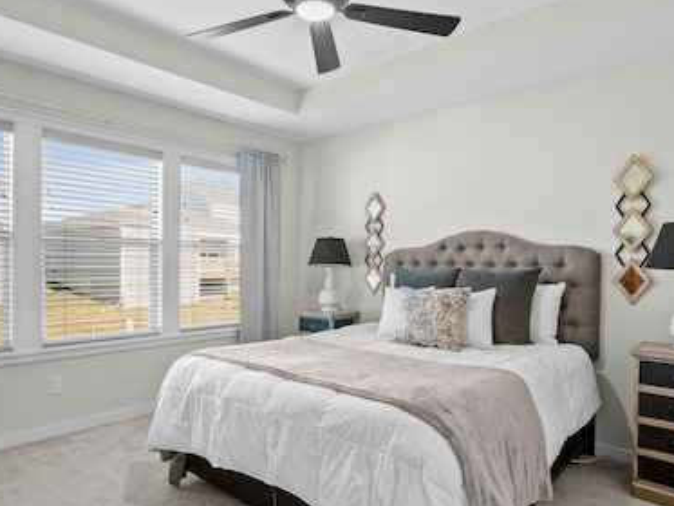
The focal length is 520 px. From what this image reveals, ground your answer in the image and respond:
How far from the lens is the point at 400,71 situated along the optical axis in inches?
147

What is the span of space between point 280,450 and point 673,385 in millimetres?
2020

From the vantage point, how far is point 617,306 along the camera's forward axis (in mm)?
3352

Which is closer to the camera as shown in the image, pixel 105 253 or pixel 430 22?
pixel 430 22

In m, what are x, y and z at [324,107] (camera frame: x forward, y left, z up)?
(4.24, 0.11, 1.18)

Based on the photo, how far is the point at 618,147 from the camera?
339cm

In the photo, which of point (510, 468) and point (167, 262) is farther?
point (167, 262)

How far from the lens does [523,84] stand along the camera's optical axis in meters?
3.69

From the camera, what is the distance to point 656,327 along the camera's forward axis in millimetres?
3198

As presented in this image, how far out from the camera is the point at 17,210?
337 centimetres

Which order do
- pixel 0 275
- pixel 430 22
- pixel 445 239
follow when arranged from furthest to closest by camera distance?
pixel 445 239
pixel 0 275
pixel 430 22

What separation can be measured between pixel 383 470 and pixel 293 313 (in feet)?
11.4

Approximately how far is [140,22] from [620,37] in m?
2.82

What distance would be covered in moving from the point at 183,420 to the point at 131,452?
3.05ft

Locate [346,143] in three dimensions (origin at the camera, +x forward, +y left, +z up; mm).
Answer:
(4972, -81, 1034)

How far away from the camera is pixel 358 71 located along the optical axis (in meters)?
4.00

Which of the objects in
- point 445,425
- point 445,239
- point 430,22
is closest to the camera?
point 445,425

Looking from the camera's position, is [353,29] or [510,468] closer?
[510,468]

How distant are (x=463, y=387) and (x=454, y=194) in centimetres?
228

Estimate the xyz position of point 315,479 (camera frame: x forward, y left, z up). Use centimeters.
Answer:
(202, 9, -89)

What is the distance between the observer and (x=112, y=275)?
3946mm

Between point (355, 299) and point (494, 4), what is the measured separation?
273cm

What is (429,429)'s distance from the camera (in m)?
1.83
